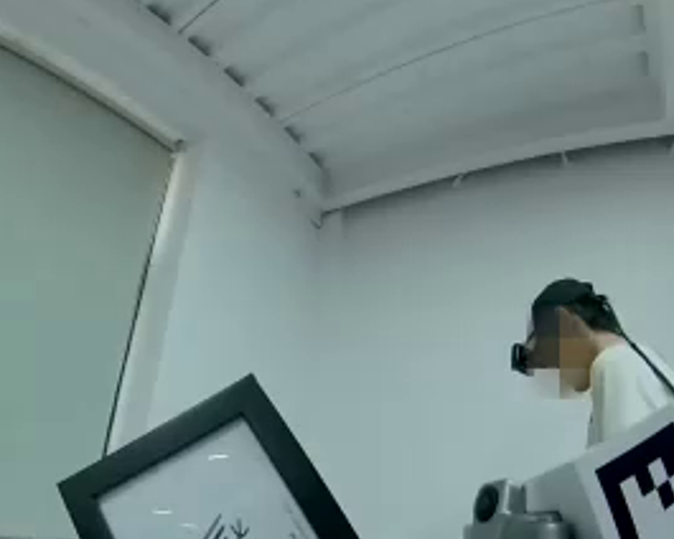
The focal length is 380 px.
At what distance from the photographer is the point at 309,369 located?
7.653 ft

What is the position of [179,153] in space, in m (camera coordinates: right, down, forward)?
(-0.802, -0.673, 2.056)

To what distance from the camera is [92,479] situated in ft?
0.431

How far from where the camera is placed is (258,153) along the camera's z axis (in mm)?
2362

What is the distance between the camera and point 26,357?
1.054 meters

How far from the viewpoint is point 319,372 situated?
229.3 cm

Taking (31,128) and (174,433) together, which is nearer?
(174,433)

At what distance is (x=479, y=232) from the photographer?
239.6cm

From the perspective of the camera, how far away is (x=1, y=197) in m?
1.127

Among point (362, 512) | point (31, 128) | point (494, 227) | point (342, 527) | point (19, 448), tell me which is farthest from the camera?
point (494, 227)

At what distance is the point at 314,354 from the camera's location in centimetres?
237.8

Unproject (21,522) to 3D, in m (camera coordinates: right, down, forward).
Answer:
(-1.060, 0.872, 0.829)

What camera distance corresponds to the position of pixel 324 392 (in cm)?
221.4

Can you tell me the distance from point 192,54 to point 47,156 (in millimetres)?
941

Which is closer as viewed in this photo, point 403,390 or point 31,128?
point 31,128

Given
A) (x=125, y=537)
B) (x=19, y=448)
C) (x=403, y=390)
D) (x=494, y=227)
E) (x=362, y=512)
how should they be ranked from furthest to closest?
(x=494, y=227), (x=403, y=390), (x=362, y=512), (x=19, y=448), (x=125, y=537)

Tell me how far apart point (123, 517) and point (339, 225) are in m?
2.718

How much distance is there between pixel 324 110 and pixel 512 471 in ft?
6.935

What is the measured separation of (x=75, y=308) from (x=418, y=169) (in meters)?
2.136

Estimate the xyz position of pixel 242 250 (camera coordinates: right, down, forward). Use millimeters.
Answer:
(-472, -110, 2029)

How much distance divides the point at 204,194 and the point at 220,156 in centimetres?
30.0

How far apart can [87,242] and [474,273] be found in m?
1.960

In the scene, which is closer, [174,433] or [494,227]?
[174,433]
